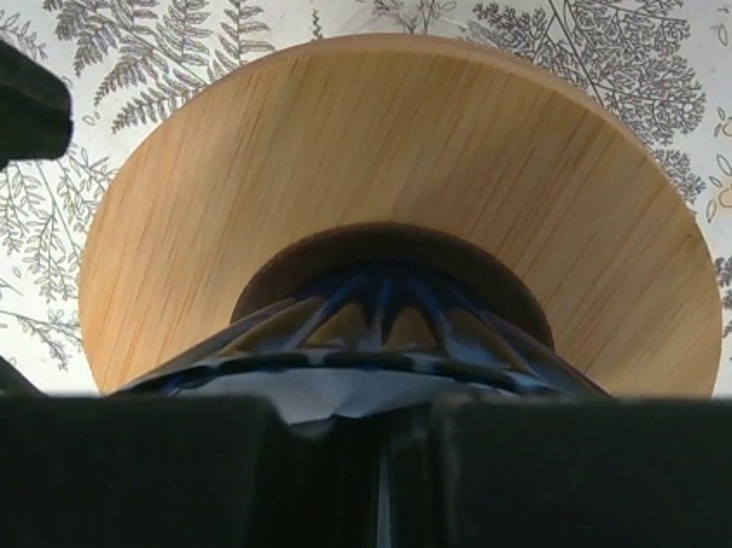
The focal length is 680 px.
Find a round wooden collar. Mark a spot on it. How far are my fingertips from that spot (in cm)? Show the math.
Where the fingertips would meet: at (381, 279), depth ≈ 14.9 cm
Round wooden collar: at (430, 132), depth ≈ 10.8 cm
Ahead = object depth - fingertip depth = 10.8 - 14.9 = -4.1 cm
Right of the fingertips ≈ 0.8 cm
Down from the fingertips ≈ -2.9 cm
Distance = sqrt(ahead^2 + right^2 + down^2) = sqrt((-4.1)^2 + 0.8^2 + (-2.9)^2) = 5.1 cm
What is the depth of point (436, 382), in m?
0.078
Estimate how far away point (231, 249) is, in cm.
12.0
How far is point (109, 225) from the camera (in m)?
0.121
